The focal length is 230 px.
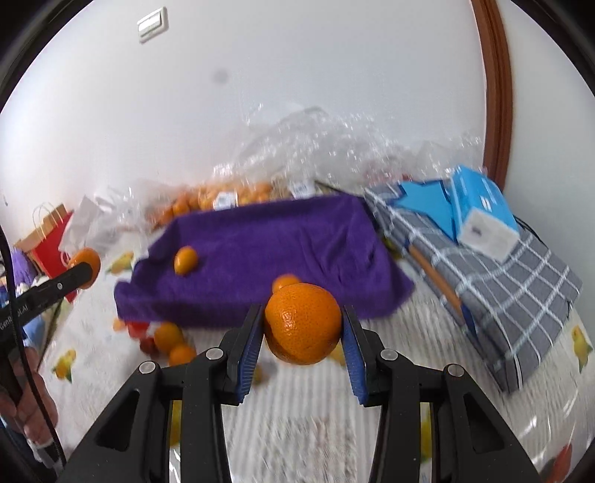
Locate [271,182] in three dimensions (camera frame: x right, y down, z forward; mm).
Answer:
(-61, -141, 444)

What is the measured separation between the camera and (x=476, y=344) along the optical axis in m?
0.159

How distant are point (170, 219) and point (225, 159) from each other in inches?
7.28

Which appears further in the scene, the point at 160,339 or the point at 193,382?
the point at 160,339

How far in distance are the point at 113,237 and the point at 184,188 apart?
254 millimetres

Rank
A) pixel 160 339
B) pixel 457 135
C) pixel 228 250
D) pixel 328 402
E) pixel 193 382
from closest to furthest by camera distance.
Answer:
pixel 193 382 → pixel 328 402 → pixel 160 339 → pixel 228 250 → pixel 457 135

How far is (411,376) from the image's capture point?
0.063m

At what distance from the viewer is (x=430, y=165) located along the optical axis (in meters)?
0.406

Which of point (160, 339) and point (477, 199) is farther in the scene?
point (477, 199)

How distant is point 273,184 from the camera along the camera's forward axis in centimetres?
43.7

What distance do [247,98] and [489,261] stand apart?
20.84 inches

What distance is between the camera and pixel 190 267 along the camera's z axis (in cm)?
30.0

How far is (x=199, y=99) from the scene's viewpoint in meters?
0.395

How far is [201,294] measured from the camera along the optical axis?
0.269 metres

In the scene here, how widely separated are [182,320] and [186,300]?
30 millimetres

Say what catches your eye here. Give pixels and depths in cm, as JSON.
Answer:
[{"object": "folded grey checked cloth", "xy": [494, 268], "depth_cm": 21.8}, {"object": "small orange fruit", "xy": [185, 260], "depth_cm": 29.4}, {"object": "purple towel", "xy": [267, 237], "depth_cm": 34.8}]

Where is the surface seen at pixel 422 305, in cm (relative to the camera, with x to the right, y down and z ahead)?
(13.1, 5.7, 22.0)

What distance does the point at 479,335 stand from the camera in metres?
0.156
